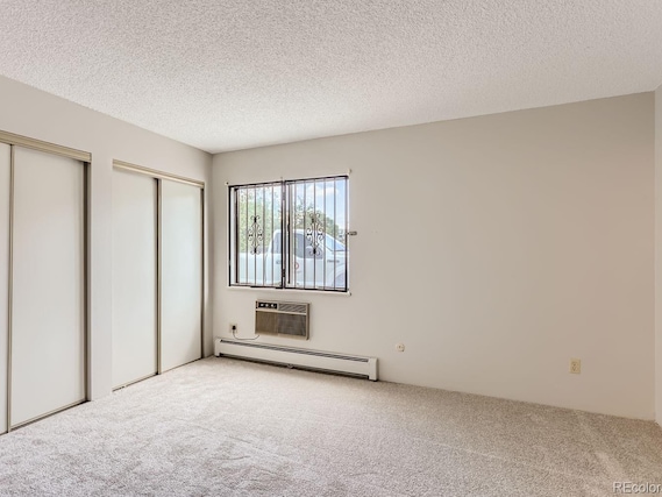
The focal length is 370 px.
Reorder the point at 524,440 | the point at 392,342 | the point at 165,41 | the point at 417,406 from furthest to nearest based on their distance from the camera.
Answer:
the point at 392,342, the point at 417,406, the point at 524,440, the point at 165,41

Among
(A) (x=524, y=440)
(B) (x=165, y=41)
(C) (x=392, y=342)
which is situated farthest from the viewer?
(C) (x=392, y=342)

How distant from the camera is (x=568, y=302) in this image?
311 cm

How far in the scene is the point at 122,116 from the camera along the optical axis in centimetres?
329

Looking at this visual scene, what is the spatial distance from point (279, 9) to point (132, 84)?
144cm

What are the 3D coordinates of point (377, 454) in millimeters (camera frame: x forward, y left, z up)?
(2353, -291, -1302)

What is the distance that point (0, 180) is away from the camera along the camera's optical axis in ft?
8.22

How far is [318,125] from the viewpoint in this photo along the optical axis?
11.8 ft

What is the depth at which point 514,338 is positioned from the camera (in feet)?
10.7

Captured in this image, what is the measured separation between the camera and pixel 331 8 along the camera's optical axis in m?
1.86

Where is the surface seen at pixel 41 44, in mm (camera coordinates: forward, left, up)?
(2105, 1707, 1199)

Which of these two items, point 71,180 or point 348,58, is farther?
point 71,180

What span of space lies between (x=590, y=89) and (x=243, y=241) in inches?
142

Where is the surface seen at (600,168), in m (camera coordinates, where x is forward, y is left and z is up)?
(3.02, -2.12, 0.63)

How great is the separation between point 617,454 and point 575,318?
1016 mm

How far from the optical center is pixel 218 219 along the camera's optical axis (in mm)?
4591

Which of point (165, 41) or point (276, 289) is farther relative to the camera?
point (276, 289)

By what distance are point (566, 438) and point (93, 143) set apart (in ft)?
14.1

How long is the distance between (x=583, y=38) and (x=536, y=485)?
252cm

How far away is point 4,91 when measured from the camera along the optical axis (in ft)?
8.16

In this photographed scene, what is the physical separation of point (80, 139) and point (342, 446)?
3157 mm

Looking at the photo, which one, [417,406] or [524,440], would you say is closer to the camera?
[524,440]

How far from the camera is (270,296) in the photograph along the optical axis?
4.26 meters
